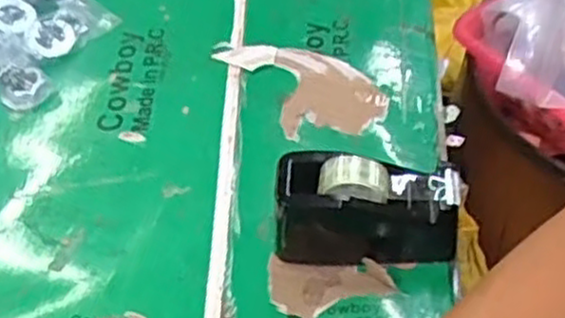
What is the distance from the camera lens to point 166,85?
0.59 meters

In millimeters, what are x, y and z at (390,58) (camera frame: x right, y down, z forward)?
(83, -76, 579)

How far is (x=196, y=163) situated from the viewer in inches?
21.39

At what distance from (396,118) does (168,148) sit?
16.5 cm

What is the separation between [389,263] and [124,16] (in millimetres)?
307

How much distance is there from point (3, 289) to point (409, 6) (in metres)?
0.36

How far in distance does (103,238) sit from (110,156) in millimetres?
66

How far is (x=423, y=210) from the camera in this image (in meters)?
0.45

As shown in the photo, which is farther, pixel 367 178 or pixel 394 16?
pixel 394 16

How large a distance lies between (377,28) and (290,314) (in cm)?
25.1

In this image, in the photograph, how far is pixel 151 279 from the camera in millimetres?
492

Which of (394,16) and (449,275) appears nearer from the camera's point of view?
(449,275)

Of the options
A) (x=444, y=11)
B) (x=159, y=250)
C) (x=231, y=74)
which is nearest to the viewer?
(x=159, y=250)

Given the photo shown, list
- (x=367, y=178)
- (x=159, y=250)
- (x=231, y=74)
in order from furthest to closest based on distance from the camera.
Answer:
1. (x=231, y=74)
2. (x=159, y=250)
3. (x=367, y=178)

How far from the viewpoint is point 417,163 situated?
0.54 meters

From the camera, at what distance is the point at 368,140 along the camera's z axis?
0.55 metres

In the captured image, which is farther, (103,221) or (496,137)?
(496,137)

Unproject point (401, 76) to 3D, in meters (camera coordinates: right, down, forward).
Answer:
(0.088, -0.061, 0.563)

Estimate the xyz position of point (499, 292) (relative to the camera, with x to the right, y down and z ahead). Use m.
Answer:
(0.112, 0.069, 0.381)

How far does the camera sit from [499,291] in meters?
0.38

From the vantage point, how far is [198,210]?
1.711 feet

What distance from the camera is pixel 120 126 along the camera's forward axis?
57.1 centimetres

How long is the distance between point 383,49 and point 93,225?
0.818 ft
